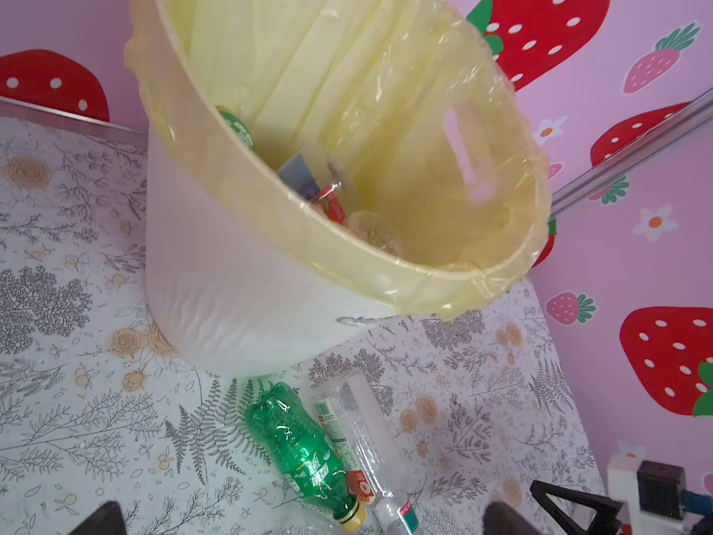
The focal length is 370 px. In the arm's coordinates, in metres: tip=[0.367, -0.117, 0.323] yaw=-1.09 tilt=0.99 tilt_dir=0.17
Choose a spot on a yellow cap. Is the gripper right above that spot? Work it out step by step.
Yellow cap: pixel (354, 520)
Going straight down, the gripper lands at: (163, 514)
Gap right in the picture ~ 0.187 m
Gap up in the picture ~ -0.007 m
Picture right, in the arm's axes = (cos(yaw), sin(yaw)) = (cos(-1.09), sin(-1.09)) = (0.462, -0.887)
Picture up, in the arm's axes = (-sin(yaw), cos(yaw)) = (0.887, 0.462)
Move = gap right * picture right + gap up * picture up = 0.187 * (0.462, -0.887) + (-0.007) * (0.887, 0.462) = (0.080, -0.169) m
Goal = tip + move = (0.367, -0.117) + (0.080, -0.169) = (0.447, -0.286) m
Distance to move = sqrt(0.080**2 + (-0.169)**2) = 0.187 m
Lined up (within 0.02 m)? 0.187 >= 0.02, so no
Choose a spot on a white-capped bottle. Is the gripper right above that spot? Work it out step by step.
White-capped bottle: pixel (346, 408)
Going straight down, the gripper lands at: (163, 514)
Gap right in the picture ~ 0.168 m
Gap up in the picture ~ 0.094 m
Picture right, in the arm's axes = (cos(yaw), sin(yaw)) = (cos(-1.09), sin(-1.09)) = (0.462, -0.887)
Picture up, in the arm's axes = (-sin(yaw), cos(yaw)) = (0.887, 0.462)
Move = gap right * picture right + gap up * picture up = 0.168 * (0.462, -0.887) + 0.094 * (0.887, 0.462) = (0.161, -0.106) m
Goal = tip + move = (0.367, -0.117) + (0.161, -0.106) = (0.528, -0.223) m
Distance to move = sqrt(0.161**2 + (-0.106)**2) = 0.193 m
Lined up (within 0.02 m)? 0.193 >= 0.02, so no
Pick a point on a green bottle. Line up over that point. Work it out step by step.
Green bottle: pixel (281, 424)
Going straight down, the gripper lands at: (163, 514)
Gap right in the picture ~ 0.094 m
Gap up in the picture ~ 0.075 m
Picture right, in the arm's axes = (cos(yaw), sin(yaw)) = (cos(-1.09), sin(-1.09)) = (0.462, -0.887)
Picture up, in the arm's axes = (-sin(yaw), cos(yaw)) = (0.887, 0.462)
Move = gap right * picture right + gap up * picture up = 0.094 * (0.462, -0.887) + 0.075 * (0.887, 0.462) = (0.110, -0.049) m
Goal = tip + move = (0.367, -0.117) + (0.110, -0.049) = (0.477, -0.166) m
Distance to move = sqrt(0.110**2 + (-0.049)**2) = 0.120 m
Lined up before moving (within 0.02 m)? 0.120 >= 0.02, so no
